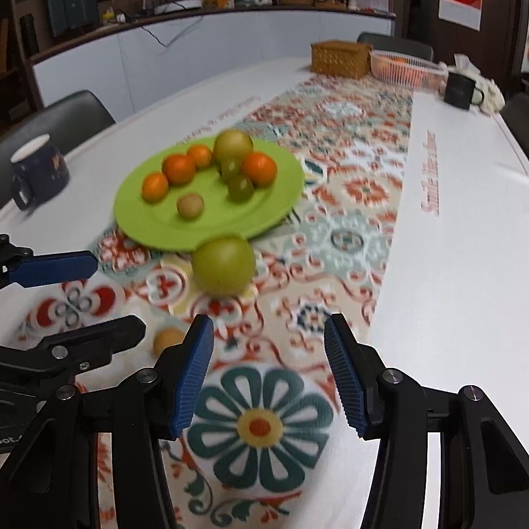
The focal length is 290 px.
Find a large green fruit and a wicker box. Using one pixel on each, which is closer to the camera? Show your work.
Large green fruit: pixel (223, 264), depth ≈ 20.1 cm
Wicker box: pixel (340, 58), depth ≈ 69.8 cm
Depths: 20.1 < 69.8
Answer: large green fruit
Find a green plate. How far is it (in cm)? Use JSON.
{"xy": [283, 198], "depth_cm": 28.8}
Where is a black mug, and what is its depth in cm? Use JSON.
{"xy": [461, 91], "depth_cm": 56.5}
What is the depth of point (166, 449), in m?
0.144
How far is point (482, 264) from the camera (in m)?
0.240
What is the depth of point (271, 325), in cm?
21.0
